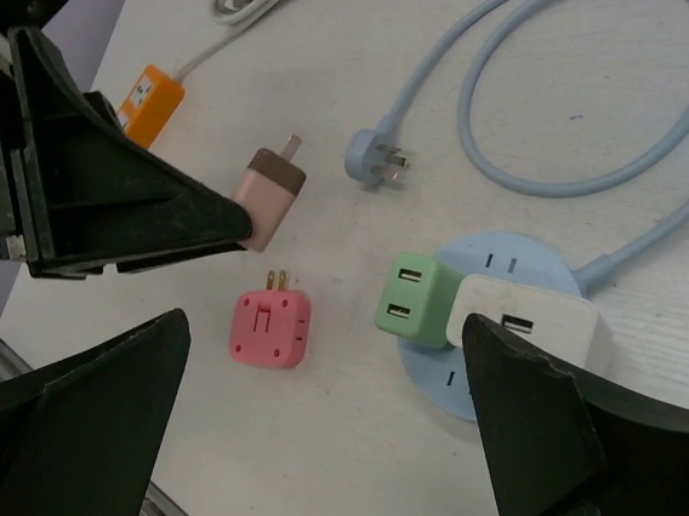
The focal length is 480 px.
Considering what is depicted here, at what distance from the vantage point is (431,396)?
9.81 inches

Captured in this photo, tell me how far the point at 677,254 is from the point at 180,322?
23.1 cm

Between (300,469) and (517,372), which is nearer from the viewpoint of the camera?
(517,372)

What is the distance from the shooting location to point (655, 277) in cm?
23.2

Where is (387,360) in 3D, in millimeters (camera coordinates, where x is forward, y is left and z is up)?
(303, -28, -66)

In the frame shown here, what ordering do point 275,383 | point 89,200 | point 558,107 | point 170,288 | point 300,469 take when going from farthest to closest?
point 170,288, point 275,383, point 300,469, point 558,107, point 89,200

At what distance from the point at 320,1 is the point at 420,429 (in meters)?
0.387

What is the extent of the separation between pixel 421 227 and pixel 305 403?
0.481ft

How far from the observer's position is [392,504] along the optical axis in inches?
10.81

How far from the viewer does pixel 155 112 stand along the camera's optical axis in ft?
1.762

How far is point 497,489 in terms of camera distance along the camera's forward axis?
0.382 feet

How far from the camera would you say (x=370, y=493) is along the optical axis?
0.931 ft

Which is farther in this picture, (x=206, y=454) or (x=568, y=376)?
(x=206, y=454)

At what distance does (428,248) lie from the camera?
1.015 ft

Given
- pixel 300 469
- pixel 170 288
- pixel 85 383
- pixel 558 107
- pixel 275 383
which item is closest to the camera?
pixel 85 383

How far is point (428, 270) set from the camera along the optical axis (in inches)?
8.72

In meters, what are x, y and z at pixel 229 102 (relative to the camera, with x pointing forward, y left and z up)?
(0.488, 0.117, 0.159)

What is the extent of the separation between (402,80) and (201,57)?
0.929 feet

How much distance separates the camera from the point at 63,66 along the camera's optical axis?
0.206 m

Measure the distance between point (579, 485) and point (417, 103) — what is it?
311mm

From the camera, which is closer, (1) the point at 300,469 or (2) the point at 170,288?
(1) the point at 300,469

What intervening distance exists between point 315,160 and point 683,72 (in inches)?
9.75

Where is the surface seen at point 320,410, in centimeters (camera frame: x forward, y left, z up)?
(32.2, 1.6, -10.4)
